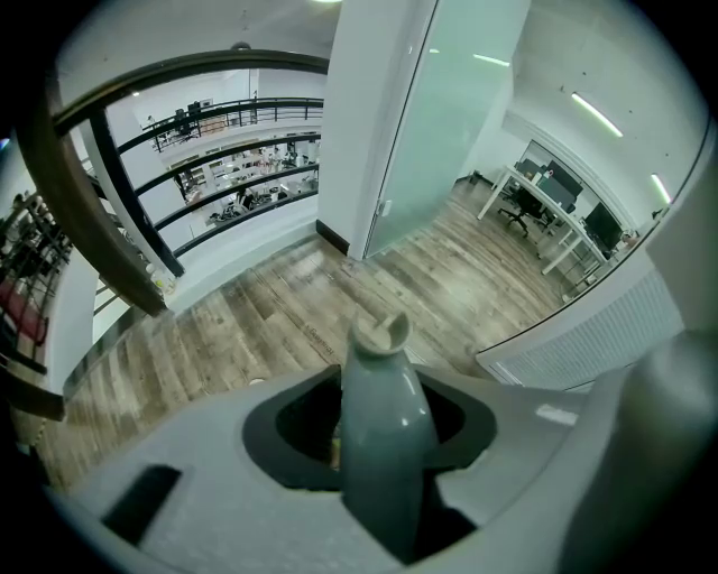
Operator: Guess how far the spot at pixel [284, 349] is from the lens.
Robot: 70 centimeters.
Operator: Guess how far the spot at pixel [506, 312] is from the lens.
Robot: 111 centimeters.
Operator: Guess how far the spot at pixel [489, 176] is from the lens.
Robot: 364 centimeters.
